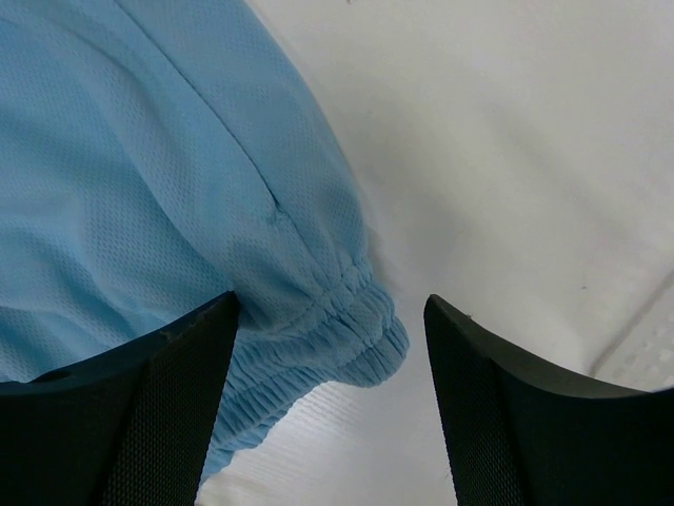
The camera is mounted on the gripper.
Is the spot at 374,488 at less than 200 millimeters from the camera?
no
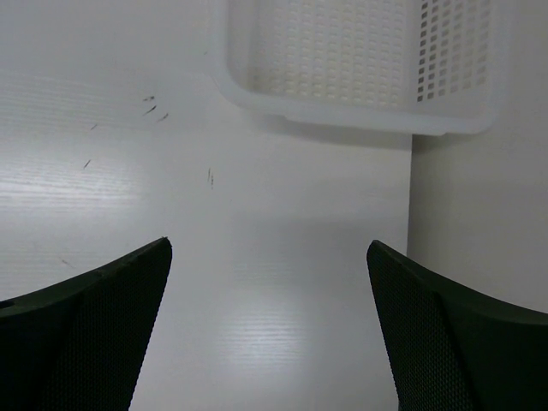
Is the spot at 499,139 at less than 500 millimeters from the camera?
yes
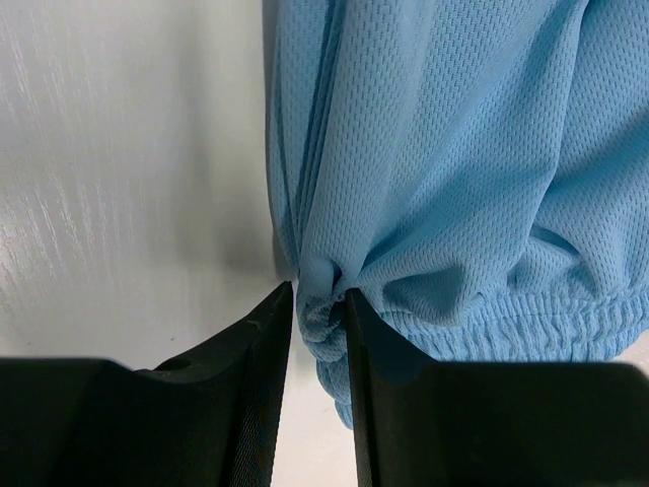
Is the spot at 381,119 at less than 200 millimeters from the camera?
yes
